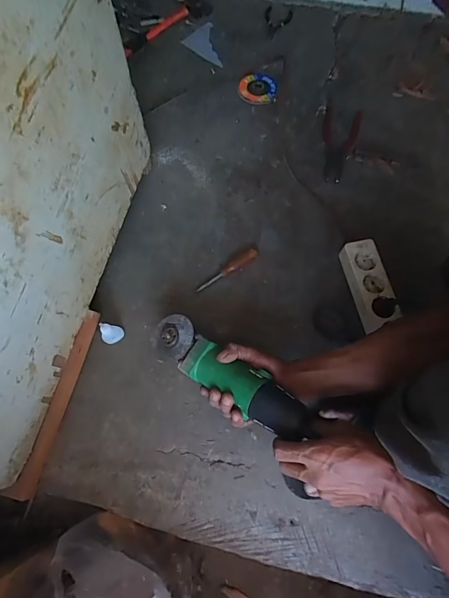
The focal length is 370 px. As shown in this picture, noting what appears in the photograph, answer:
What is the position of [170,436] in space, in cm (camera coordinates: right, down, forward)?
(-8.6, 22.0, 58.9)

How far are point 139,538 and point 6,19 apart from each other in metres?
0.685

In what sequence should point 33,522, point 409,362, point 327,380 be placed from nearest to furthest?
point 409,362
point 327,380
point 33,522

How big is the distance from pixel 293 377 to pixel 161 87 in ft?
2.358

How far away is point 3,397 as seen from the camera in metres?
0.452

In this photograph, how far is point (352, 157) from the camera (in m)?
0.765

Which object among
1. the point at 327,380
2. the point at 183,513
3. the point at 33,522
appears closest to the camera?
the point at 327,380

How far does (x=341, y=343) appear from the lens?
2.037 feet

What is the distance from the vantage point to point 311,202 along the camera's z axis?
73.6cm

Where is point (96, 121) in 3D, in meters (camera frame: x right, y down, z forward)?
(-0.171, -0.237, 0.494)

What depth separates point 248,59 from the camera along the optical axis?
0.839 metres

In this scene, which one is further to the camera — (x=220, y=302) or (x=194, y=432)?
(x=220, y=302)

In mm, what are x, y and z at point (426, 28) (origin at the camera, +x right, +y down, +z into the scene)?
(493, -662, 904)

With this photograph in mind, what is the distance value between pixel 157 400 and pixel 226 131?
0.575m

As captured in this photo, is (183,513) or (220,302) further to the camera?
(220,302)

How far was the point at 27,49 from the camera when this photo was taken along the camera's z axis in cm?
34.5

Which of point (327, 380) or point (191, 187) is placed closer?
point (327, 380)

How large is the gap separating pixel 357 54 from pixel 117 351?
871mm

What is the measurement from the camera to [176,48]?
0.855 m

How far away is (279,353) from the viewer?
0.631 meters

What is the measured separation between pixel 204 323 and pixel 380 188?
0.445 metres

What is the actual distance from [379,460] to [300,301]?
325 millimetres

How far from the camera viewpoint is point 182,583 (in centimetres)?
54.7
